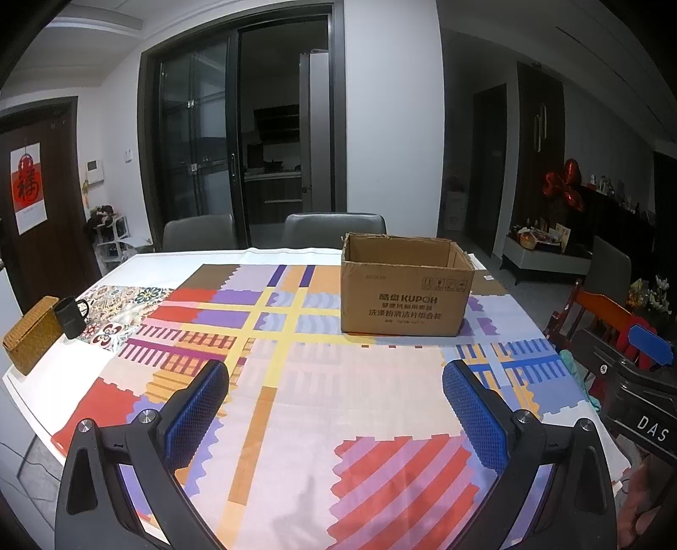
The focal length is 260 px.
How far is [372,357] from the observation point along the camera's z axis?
433 mm

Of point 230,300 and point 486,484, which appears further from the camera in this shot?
point 230,300

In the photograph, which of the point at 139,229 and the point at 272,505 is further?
the point at 139,229

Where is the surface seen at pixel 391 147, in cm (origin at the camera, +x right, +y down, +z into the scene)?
(32.8, -81.8, 133.4)

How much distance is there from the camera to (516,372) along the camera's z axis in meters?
0.368

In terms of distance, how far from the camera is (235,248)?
997 mm

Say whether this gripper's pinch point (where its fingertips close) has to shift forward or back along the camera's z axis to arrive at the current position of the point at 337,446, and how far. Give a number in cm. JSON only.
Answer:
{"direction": "forward", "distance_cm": 16.0}

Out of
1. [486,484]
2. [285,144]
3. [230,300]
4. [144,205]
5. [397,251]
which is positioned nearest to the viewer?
[486,484]

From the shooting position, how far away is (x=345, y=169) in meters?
1.427

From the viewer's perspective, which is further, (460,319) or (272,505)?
(460,319)

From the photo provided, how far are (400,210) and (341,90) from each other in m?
0.824

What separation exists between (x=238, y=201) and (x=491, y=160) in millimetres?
2854

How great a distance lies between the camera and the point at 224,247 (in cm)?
98.9

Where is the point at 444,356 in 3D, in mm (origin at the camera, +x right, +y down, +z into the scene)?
(194, 124, 425)

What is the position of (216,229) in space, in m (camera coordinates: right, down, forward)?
(-0.490, -0.240, 0.981)

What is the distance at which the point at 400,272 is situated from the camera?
41.1 cm

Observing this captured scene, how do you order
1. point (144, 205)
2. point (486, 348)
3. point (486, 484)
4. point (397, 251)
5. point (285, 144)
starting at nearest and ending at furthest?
point (486, 484) → point (486, 348) → point (397, 251) → point (144, 205) → point (285, 144)

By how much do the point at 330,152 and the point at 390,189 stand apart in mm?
435

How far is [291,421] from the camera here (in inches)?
12.72

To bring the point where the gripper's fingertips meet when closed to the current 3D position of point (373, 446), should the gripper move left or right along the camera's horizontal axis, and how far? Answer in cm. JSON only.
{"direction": "right", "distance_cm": 5.0}

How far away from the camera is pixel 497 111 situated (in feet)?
6.675

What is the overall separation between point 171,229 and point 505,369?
4.114 ft

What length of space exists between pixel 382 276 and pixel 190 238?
2.977 feet

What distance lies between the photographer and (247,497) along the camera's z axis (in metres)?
0.218

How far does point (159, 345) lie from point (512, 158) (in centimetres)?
300.7

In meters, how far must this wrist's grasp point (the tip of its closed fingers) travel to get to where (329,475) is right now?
0.226

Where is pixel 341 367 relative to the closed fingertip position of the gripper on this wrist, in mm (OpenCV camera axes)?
(11, 97, 285)
